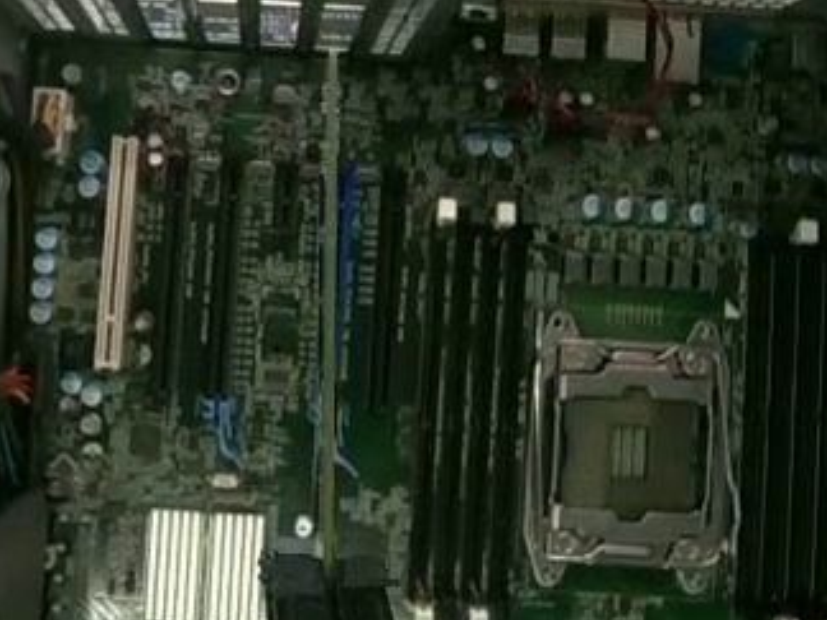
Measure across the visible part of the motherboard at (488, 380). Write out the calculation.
True size ≈ 29.3 cm
Opposite edges: (38, 374), (814, 385)
Size in pixels = sqrt((814 - 38)^2 + (385 - 374)^2) = 776 px
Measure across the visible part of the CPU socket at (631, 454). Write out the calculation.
True size ≈ 8.3 cm
Opposite edges: (626, 564), (637, 342)
Size in pixels = sqrt((637 - 626)^2 + (564 - 342)^2) = 222 px
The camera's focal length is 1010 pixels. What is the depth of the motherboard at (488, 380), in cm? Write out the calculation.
Distance = focal length * true size / size in pixels = 1010 * 29.3 / 776 = 38.1 cm
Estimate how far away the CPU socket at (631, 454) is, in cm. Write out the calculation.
Distance = focal length * true size / size in pixels = 1010 * 8.3 / 222 = 37.8 cm
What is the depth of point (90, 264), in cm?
38.1
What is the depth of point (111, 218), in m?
0.368
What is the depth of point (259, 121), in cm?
38.7
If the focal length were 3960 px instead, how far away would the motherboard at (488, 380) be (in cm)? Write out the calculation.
Distance = focal length * true size / size in pixels = 3960 * 29.3 / 776 = 149.5 cm
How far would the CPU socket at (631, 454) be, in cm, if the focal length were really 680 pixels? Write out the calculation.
Distance = focal length * true size / size in pixels = 680 * 8.3 / 222 = 25.4 cm
